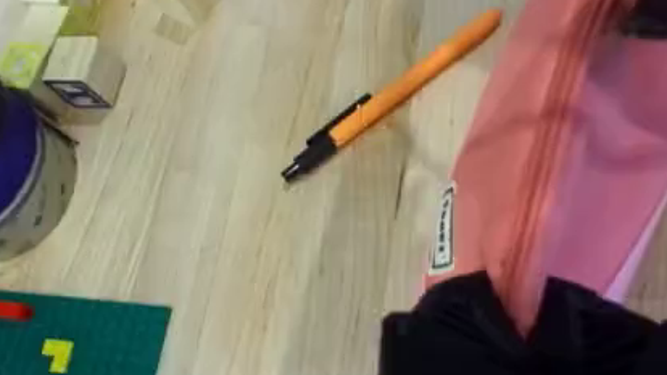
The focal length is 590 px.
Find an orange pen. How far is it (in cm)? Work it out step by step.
Position in the image: (372, 107)
Endpoints: (283, 174), (501, 11)
Span in pixels = √((501 − 283)² + (174 − 11)²) = 272 px
Actual span ≈ 14.4 cm
Depth = focal length × actual span / span in pixels = 590 × 14.4 / 272 = 31.2 cm
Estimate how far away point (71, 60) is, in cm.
33.7
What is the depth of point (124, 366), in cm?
29.6
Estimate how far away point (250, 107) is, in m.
0.334
